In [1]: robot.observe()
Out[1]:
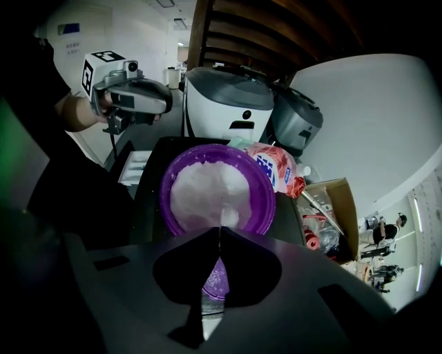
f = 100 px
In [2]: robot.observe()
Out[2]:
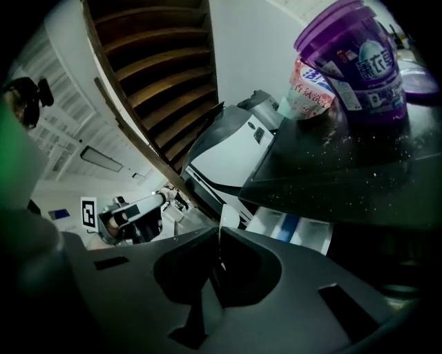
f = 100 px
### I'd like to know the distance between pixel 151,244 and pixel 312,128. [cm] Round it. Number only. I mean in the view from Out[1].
117

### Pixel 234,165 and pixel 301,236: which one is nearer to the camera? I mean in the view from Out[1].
pixel 234,165

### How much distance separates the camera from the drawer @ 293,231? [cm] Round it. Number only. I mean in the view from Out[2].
14

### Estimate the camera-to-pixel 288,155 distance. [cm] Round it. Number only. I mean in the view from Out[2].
21

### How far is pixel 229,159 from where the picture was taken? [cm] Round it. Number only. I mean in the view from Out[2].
46

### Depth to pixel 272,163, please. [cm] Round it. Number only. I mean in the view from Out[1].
26

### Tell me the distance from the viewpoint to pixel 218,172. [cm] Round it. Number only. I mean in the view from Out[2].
52

